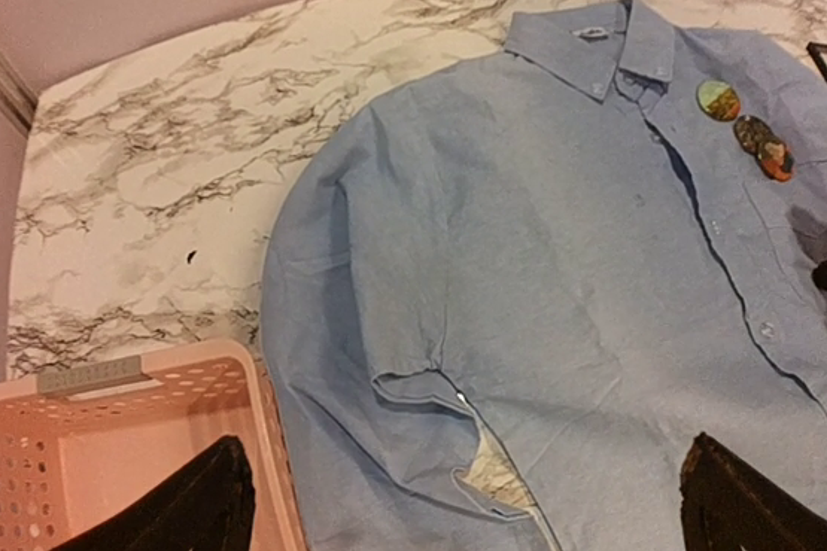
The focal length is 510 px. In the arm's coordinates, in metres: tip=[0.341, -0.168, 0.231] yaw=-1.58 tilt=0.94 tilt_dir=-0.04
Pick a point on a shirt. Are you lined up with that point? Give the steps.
Shirt: pixel (531, 236)
Spot straight below the gripper: (451, 471)
Gap right in the picture ~ 0.054 m
Gap up in the picture ~ 0.153 m
Picture right, in the arm's axes = (cos(yaw), sin(yaw)) = (cos(-1.58), sin(-1.58)) = (-0.009, -1.000)
Picture up, in the arm's axes = (-sin(yaw), cos(yaw)) = (1.000, -0.009)
Move = gap right * picture right + gap up * picture up = 0.054 * (-0.009, -1.000) + 0.153 * (1.000, -0.009) = (0.153, -0.055) m
Goal = tip + move = (0.341, -0.168) + (0.153, -0.055) = (0.494, -0.223) m
Distance to move = sqrt(0.153**2 + (-0.055)**2) = 0.163 m
Lined up (within 0.02 m)? 0.163 >= 0.02, so no
